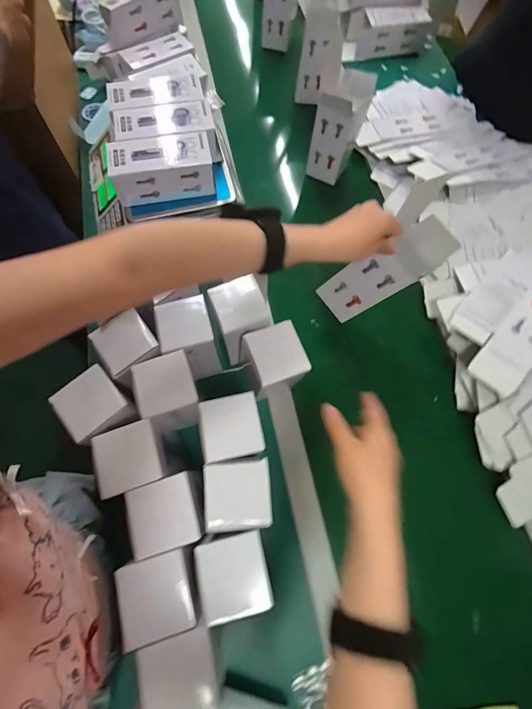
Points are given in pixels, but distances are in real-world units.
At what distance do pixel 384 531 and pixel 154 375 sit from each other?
30.3 centimetres

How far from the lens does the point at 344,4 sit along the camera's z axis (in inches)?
32.73

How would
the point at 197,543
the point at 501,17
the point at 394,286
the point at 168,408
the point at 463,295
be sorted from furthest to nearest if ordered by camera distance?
1. the point at 501,17
2. the point at 463,295
3. the point at 394,286
4. the point at 168,408
5. the point at 197,543

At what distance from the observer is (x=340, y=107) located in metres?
0.607

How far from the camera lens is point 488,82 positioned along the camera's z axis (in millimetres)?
837

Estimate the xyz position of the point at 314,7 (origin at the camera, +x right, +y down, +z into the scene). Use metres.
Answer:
(0.094, -0.709, 0.672)

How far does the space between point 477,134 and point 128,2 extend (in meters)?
0.822

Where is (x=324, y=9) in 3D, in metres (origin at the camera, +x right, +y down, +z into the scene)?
(0.114, -0.695, 0.665)

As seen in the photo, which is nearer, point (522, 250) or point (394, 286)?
point (394, 286)

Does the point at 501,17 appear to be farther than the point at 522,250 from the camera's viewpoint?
Yes

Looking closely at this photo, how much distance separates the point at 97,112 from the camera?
0.767 meters

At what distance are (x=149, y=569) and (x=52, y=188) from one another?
789 mm

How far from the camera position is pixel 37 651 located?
206 mm

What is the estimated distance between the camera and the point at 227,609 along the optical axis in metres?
0.373

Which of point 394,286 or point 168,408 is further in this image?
point 394,286

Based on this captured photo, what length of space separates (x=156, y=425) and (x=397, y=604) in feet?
0.987

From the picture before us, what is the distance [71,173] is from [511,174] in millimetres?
924

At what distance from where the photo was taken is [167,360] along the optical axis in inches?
17.59

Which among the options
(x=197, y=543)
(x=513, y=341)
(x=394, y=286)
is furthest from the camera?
(x=513, y=341)

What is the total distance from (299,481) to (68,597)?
0.393 meters

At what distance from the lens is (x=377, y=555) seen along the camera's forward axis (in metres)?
0.283

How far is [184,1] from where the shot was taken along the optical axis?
0.900 m

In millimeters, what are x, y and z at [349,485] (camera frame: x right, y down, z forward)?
(70, 112, 316)
